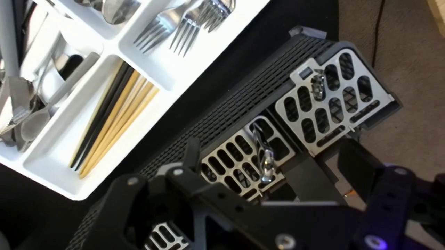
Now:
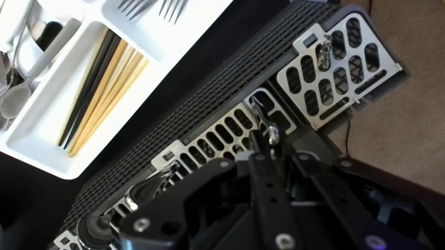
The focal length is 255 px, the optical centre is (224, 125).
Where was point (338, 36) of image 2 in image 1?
[332, 69]
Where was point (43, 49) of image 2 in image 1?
[65, 78]
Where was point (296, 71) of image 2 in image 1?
[294, 101]
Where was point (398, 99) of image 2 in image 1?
[410, 128]
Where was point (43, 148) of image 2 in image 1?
[56, 170]
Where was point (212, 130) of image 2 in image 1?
[214, 154]
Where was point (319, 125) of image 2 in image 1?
[316, 151]
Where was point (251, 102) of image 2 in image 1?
[252, 129]
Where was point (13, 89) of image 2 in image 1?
[34, 114]
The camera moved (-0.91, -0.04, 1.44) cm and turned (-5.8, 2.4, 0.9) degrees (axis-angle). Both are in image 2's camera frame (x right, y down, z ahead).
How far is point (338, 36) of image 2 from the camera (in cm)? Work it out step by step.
In image 1: (332, 69)
Lens distortion: small
Without the rotation = (332, 69) rotated by (5.8, -2.4, -0.9) degrees = (321, 41)
Shift in x = 321 - 338 = -17 px
Pixels from centre = 321 - 224 = 97 px
Depth = (focal length * move right - pixels from centre * move ahead) / shift = (255 * (-0.91) - 97 * 1.44) / (-17) = (-232.05 - 139.68) / (-17) = -371.73 / (-17) = 21.9 cm
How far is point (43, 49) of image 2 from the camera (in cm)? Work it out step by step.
In image 1: (65, 78)
Lens distortion: small
Without the rotation = (65, 78) rotated by (5.8, -2.4, -0.9) degrees = (45, 52)
Shift in y = 52 - 49 = 3 px, too small to triangulate
Estimated depth ≈ 30.7 cm
